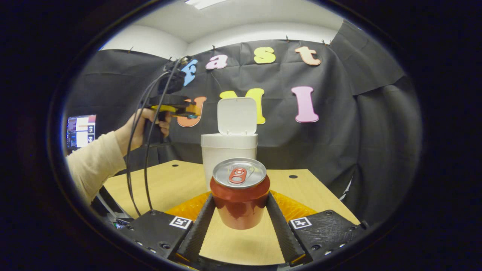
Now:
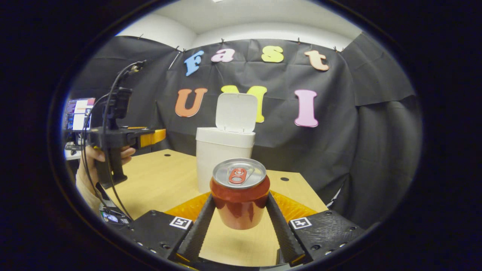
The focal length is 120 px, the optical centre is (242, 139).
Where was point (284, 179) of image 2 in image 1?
[293, 177]
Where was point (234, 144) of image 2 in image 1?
[237, 146]
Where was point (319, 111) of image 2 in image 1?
[318, 105]
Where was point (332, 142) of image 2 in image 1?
[335, 134]
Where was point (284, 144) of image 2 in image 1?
[288, 143]
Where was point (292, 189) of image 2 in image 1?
[302, 186]
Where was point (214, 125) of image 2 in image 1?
[217, 131]
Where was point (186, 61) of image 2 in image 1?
[181, 71]
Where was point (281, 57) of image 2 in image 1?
[273, 57]
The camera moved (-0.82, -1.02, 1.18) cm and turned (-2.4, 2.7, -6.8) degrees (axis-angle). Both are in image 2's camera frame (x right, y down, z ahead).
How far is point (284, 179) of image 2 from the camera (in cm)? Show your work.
In image 1: (293, 177)
Lens distortion: too large to triangulate
Estimated depth ≈ 66.0 cm
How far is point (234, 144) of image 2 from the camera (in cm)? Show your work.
In image 1: (237, 146)
Lens distortion: small
Without the rotation = (237, 146) rotated by (2.4, -2.7, 6.8) degrees = (231, 140)
Shift in y = 140 - 144 = -4 px, too small to triangulate
Estimated depth ≈ 37.8 cm
